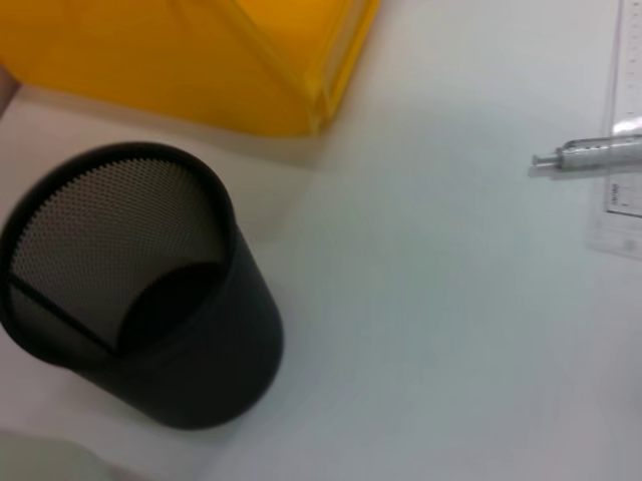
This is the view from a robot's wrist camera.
Question: Which one is farther, camera-wise: the surface at <69, 199> or the surface at <414, 239>?
Answer: the surface at <414, 239>

Question: Please tell me the depth of the surface at <388, 55> as seen from the camera.
Answer: 0.361 metres

Question: the depth at the surface at <499, 260>?
Answer: 0.292 metres

Question: How far is the surface at <550, 132> from where the picture was taken?
Answer: 0.322 metres

Question: How far is the surface at <253, 118> from me, looking through this camera?
Answer: 0.323 metres

Question: Is the surface at <422, 416> less than 0.5 metres out from the lens? Yes or no?
Answer: yes

Question: How much is the distance from the surface at <422, 416> to the surface at <414, 239>?
Answer: 0.086 metres

